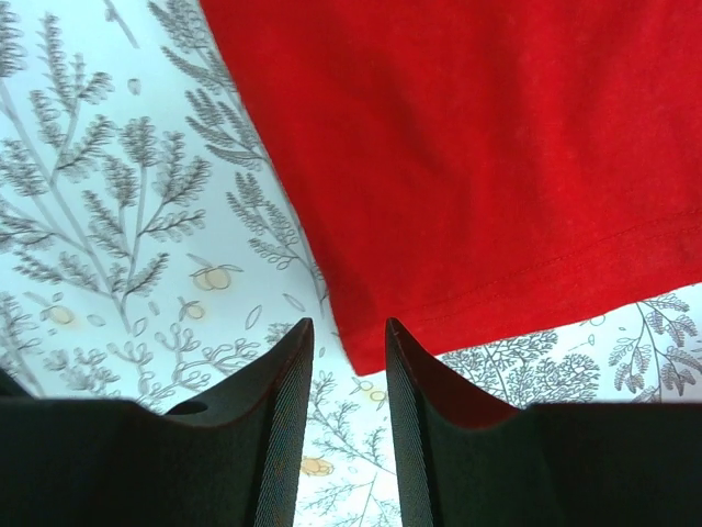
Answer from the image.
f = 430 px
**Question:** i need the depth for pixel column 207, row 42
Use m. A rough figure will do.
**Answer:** 0.11 m.

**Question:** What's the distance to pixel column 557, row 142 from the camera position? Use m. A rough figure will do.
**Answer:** 0.13 m.

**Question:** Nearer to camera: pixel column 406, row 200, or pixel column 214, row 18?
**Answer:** Pixel column 214, row 18.

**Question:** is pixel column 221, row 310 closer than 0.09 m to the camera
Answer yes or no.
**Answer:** No.

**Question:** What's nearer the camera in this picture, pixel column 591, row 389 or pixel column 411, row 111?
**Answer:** Pixel column 411, row 111.

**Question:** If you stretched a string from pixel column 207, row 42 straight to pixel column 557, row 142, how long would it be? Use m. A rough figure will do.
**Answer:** 0.10 m.

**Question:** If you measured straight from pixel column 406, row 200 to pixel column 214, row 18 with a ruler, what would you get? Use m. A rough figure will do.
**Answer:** 0.07 m.

